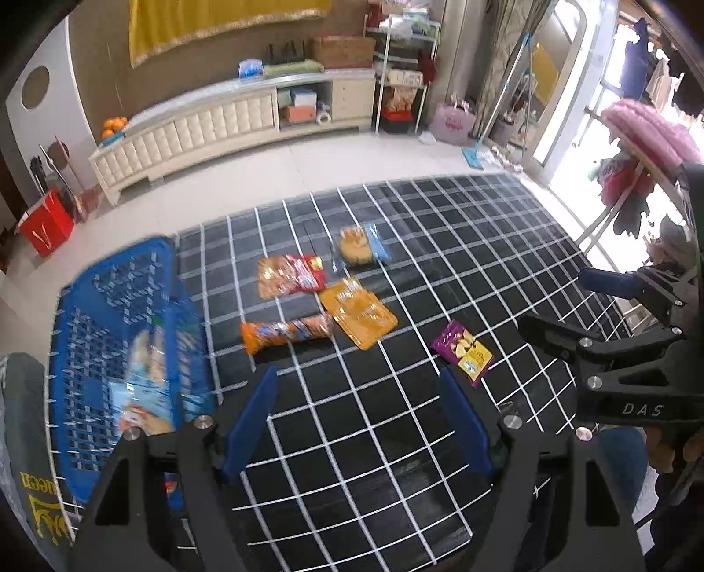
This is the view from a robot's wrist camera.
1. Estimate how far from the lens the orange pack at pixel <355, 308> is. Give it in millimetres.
333 millimetres
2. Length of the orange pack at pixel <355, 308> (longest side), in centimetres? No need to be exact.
9 centimetres
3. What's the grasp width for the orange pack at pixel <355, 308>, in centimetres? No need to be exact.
6 centimetres
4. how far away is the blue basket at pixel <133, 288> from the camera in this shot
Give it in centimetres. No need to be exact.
30 centimetres
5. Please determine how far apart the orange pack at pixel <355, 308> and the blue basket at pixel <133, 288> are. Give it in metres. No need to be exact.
0.33 metres
